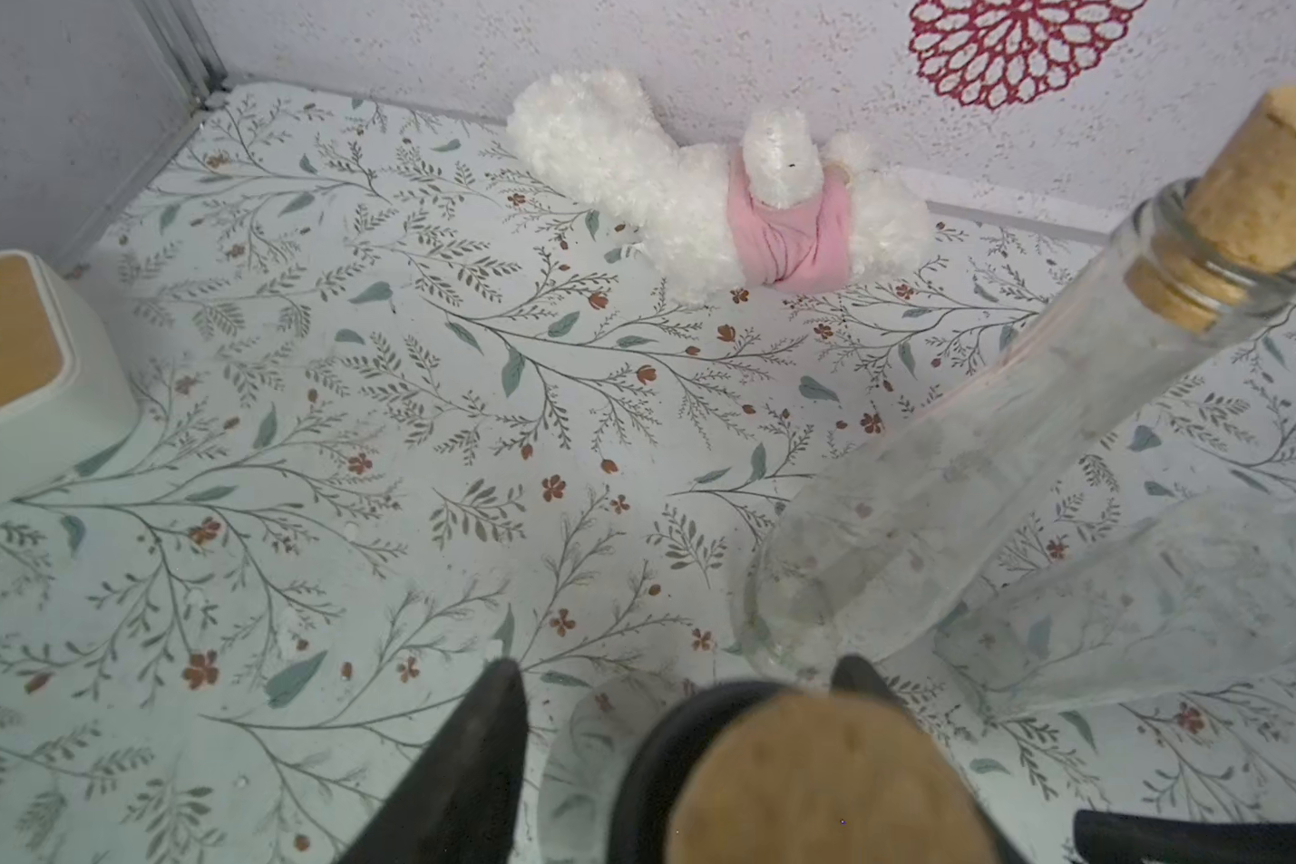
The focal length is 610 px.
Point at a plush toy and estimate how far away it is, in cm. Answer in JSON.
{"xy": [706, 203], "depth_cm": 42.6}
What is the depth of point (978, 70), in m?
0.534
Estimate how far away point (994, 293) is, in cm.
52.7
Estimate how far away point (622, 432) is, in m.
0.426
